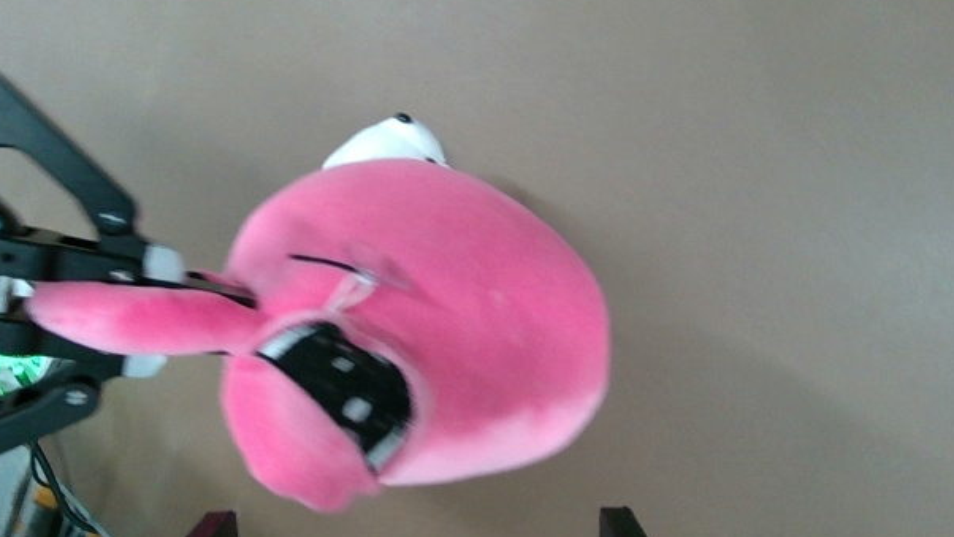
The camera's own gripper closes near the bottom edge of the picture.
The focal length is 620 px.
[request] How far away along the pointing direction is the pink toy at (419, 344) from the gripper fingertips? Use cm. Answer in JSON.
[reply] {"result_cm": 5.2}
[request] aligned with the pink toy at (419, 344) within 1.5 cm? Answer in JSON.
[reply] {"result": false}
